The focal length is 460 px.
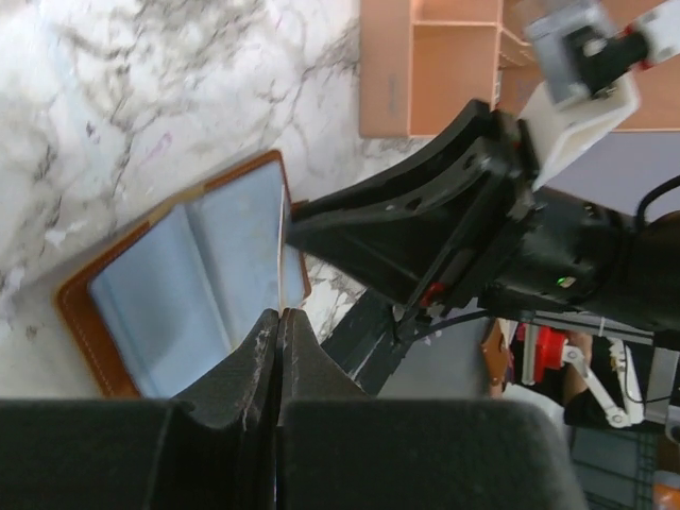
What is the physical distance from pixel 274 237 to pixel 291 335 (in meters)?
0.174

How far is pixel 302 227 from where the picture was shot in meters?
0.260

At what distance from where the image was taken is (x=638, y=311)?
232 millimetres

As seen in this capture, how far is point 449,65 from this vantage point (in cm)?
38.2

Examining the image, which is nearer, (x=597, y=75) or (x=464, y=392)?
(x=597, y=75)

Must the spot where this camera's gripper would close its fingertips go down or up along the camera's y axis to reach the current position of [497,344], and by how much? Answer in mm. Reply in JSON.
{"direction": "down", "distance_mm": 146}

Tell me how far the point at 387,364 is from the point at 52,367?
35.5 centimetres

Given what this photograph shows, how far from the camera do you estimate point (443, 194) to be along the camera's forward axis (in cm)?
21.3

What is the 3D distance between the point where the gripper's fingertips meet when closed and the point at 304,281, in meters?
0.187

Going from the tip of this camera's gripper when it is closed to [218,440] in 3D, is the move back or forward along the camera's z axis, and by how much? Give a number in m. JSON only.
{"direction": "back", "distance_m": 0.105}

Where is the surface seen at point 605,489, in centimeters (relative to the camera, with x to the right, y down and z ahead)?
(125.8, 111.7, 225.1)

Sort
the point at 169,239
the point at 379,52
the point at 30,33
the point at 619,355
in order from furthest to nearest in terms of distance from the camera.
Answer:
the point at 619,355, the point at 379,52, the point at 169,239, the point at 30,33

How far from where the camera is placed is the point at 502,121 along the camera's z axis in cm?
22.7

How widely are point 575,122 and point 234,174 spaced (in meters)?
0.167

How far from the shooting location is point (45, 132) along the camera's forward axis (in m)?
0.168

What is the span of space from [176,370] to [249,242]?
3.20 inches

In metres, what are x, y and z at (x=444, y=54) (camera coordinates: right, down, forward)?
(0.084, -0.163, 0.381)

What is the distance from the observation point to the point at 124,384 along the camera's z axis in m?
0.198

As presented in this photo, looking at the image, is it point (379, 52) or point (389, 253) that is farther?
point (379, 52)

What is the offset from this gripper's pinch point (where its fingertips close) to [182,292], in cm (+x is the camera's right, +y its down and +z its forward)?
(-5.9, -0.2, 7.2)

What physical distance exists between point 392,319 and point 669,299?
11.50 inches

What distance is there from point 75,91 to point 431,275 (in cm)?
18.3

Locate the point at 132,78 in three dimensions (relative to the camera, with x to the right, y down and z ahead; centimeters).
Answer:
(-9.2, -7.8, 19.6)

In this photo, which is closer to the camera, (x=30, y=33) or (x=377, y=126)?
(x=30, y=33)

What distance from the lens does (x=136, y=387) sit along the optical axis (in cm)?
20.0

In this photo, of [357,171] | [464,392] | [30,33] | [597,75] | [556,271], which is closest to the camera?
[30,33]

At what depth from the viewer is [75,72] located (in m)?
0.175
